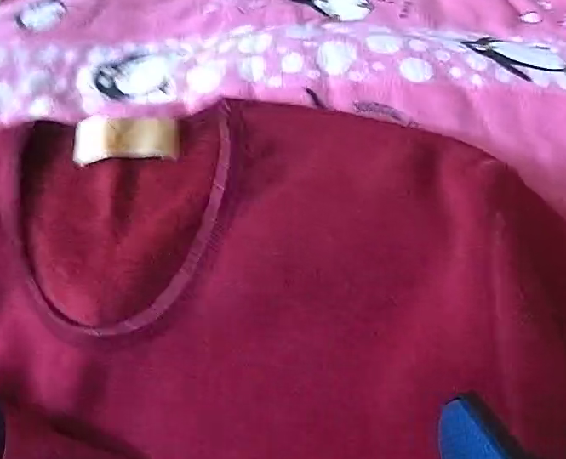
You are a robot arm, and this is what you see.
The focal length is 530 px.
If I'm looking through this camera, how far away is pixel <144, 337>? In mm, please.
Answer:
Its depth is about 189 millimeters.
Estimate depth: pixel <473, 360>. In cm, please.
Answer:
Roughly 14.1 centimeters from the viewpoint.
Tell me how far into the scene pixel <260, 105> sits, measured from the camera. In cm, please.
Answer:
Depth: 21.3 centimeters.
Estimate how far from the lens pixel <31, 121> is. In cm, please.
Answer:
Looks like 22.8 centimeters.
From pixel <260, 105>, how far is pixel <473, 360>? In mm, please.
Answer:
Estimated: 131 millimeters.
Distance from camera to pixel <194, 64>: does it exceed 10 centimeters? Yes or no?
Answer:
yes
